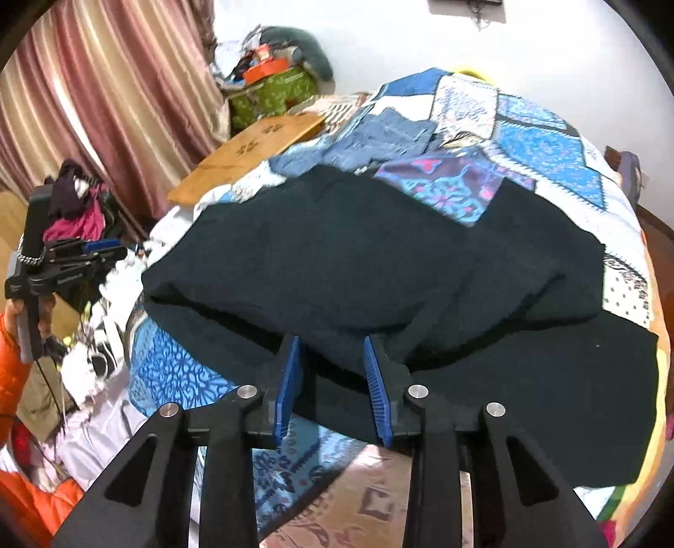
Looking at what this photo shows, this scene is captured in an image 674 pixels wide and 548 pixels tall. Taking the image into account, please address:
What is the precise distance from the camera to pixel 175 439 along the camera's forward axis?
54mm

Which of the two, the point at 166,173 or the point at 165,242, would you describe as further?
the point at 166,173

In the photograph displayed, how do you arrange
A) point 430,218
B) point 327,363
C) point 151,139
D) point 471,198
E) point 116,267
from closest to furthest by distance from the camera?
point 327,363 < point 430,218 < point 471,198 < point 116,267 < point 151,139

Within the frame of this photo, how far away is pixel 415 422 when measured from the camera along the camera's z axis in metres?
0.066

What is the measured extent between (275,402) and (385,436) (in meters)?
0.035

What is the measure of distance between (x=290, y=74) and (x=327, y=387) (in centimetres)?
172.1

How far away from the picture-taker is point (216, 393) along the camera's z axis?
145mm

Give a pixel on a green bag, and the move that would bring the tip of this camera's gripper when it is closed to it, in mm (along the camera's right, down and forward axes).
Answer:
(274, 97), offset (-327, -1102, 1090)

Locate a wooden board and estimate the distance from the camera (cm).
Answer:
(253, 156), 66.2 cm

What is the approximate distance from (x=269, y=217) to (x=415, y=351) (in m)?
0.177

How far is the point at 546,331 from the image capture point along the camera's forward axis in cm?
13.4

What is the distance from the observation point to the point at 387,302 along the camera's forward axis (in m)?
0.158

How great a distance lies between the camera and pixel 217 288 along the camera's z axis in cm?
18.8

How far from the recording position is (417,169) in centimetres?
30.2

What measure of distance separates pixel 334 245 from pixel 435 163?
0.704 ft

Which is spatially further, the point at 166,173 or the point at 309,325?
the point at 166,173

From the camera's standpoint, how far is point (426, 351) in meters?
0.138

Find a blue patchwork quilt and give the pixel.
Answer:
(544, 143)

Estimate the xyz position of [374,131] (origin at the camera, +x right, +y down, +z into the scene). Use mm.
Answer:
(95, -322, 493)

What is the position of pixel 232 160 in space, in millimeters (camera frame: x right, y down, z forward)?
(-295, -360, 685)
